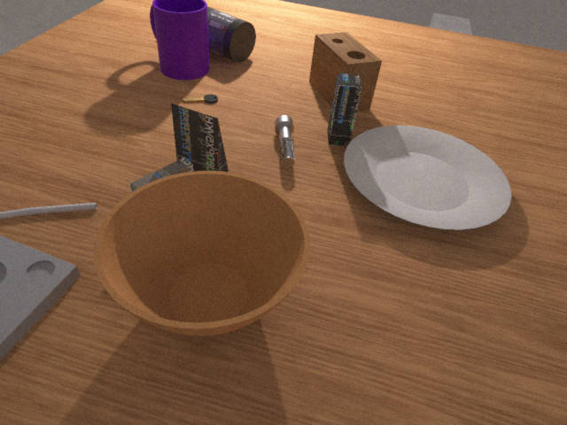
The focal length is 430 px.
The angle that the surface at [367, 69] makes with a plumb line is 0°.
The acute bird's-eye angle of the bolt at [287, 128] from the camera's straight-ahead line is 8°.
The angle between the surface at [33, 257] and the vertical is 89°.
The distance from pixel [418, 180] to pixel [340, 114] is 122mm.
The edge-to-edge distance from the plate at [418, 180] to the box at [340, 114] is 6mm.
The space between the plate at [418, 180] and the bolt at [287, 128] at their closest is 57mm.
